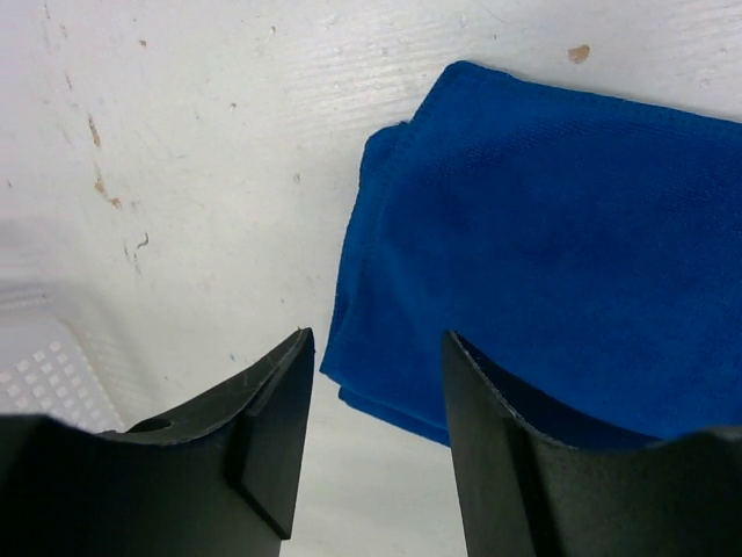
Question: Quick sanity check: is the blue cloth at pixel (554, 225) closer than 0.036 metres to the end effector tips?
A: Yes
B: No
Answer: B: No

